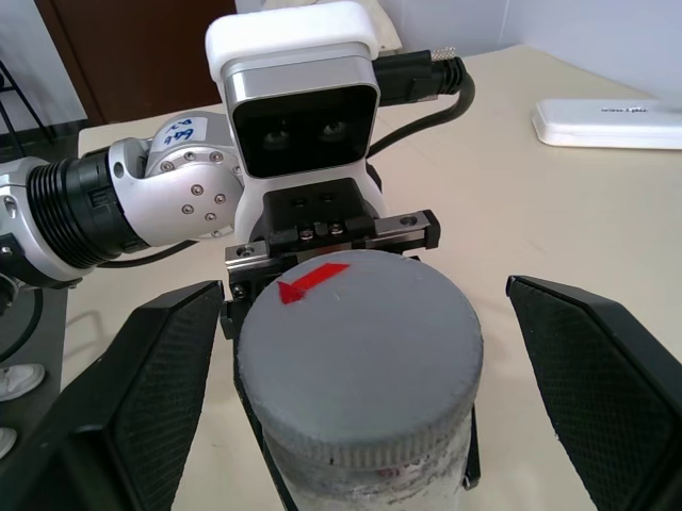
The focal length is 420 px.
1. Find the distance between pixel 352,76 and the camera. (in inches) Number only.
4.2
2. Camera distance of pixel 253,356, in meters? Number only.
0.073
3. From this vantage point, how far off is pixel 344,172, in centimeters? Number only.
15.1
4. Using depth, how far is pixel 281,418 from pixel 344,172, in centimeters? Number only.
10.4
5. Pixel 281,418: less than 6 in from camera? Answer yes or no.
Yes.
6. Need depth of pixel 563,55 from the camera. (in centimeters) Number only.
71.4
